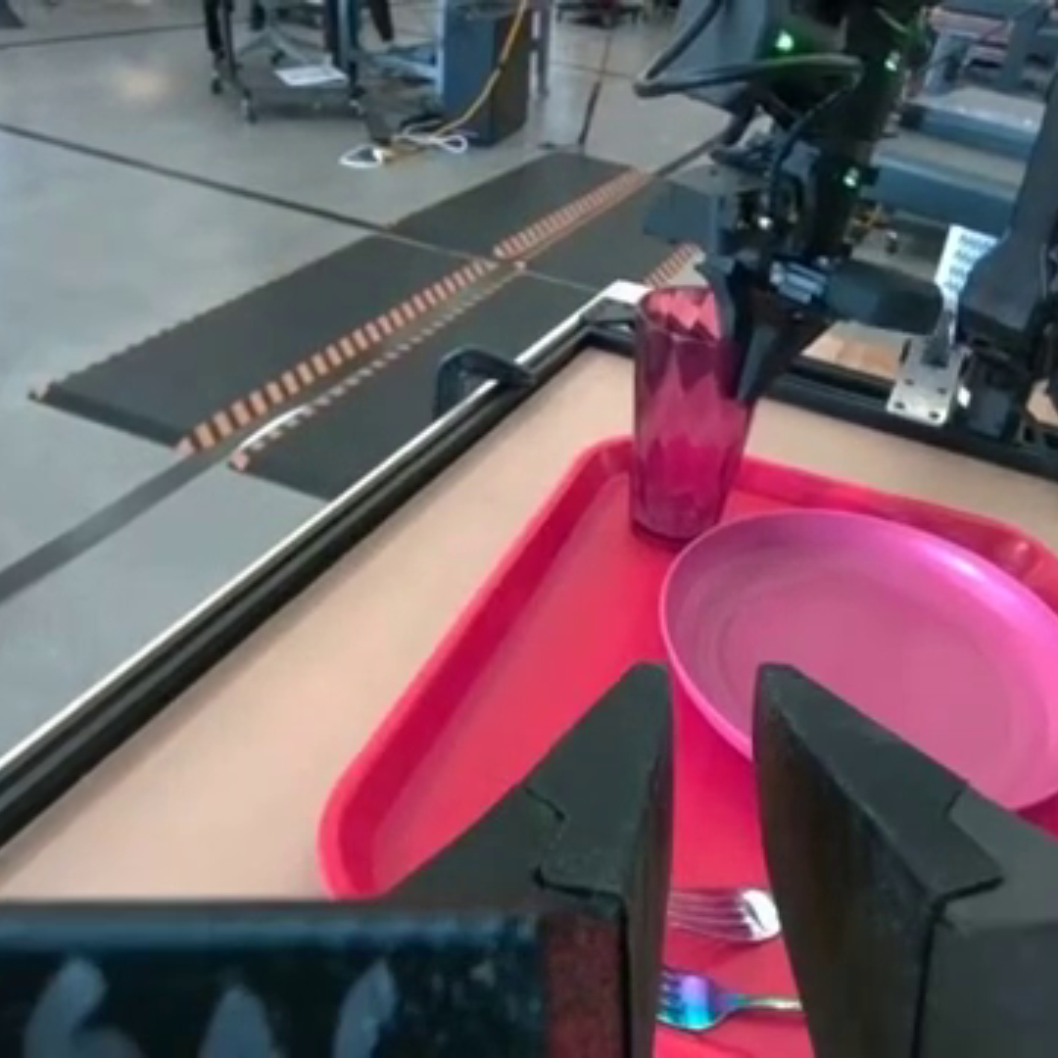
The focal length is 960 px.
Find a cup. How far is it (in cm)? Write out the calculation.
Location: (689, 412)
Edge pixels: (637, 413), (751, 415)
Span in the image = sqrt((751 - 637)**2 + (415 - 413)**2) = 114 px
Actual span ~ 7.2 cm
Distance = focal length * actual span / span in the image = 960 * 7.2 / 114 = 60.6 cm
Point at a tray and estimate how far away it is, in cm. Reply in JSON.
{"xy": [556, 621], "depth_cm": 58.7}
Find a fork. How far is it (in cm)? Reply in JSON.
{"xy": [695, 1000], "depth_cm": 39.5}
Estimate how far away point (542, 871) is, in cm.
6.1
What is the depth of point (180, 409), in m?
2.426
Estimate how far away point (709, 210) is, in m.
0.478
